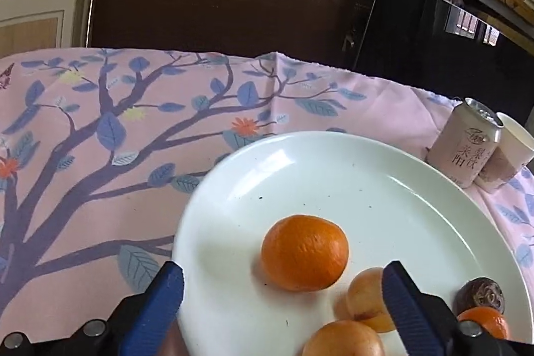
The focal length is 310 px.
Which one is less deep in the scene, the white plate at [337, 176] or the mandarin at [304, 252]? the mandarin
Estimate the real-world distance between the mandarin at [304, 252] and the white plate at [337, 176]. 116 millimetres
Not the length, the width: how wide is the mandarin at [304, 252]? 46 millimetres
